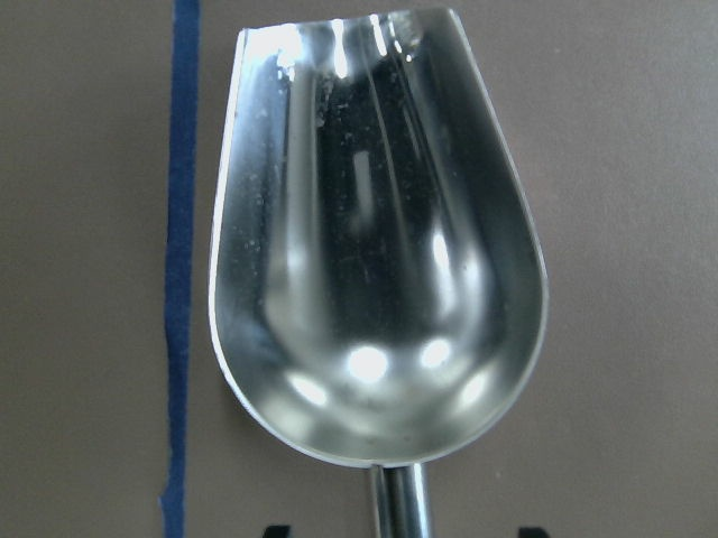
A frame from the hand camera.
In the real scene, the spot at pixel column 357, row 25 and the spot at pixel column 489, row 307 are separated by 107 millimeters, point to point.
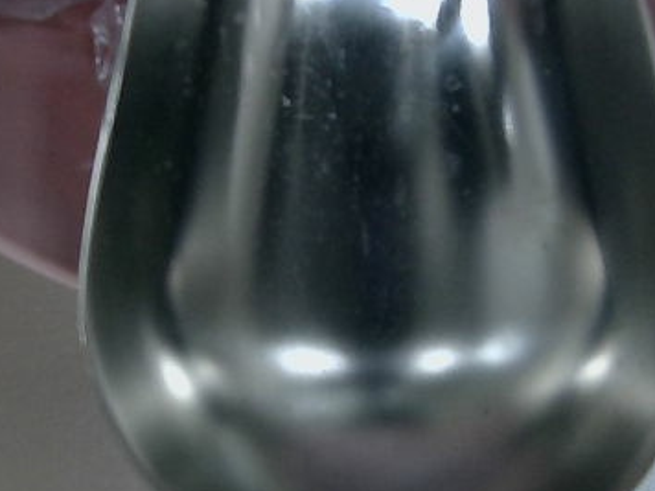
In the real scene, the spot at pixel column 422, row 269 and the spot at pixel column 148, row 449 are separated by 50 millimeters, point to point.
